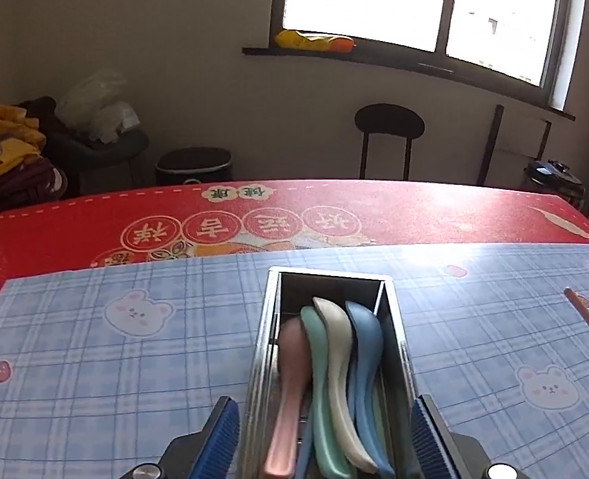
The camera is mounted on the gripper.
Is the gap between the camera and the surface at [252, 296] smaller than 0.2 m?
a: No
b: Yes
a
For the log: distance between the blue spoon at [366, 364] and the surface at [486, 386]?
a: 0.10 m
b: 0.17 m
a
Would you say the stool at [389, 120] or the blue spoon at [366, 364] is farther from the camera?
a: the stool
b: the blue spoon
a
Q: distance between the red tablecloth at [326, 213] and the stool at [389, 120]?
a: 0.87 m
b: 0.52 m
a
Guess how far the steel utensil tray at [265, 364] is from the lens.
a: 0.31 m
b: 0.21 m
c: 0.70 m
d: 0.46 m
b
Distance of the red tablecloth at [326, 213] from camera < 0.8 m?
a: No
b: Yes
b
